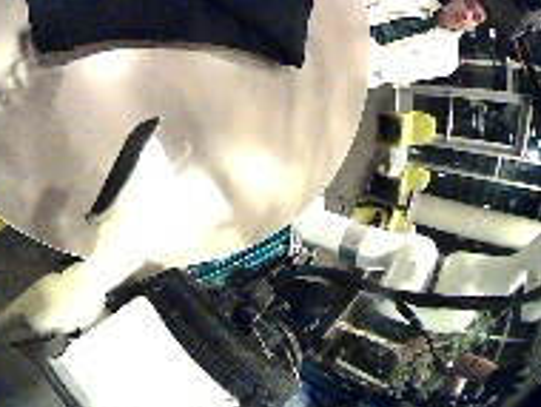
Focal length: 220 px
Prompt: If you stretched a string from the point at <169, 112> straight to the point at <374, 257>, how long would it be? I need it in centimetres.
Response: Around 46cm.

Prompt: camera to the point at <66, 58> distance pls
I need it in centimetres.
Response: Around 10cm.

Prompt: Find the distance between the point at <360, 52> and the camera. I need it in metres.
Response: Around 0.45m.

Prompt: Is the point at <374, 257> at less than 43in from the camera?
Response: Yes.

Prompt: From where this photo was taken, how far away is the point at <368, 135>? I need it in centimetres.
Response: Around 259cm.

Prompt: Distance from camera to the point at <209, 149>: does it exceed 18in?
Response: No.

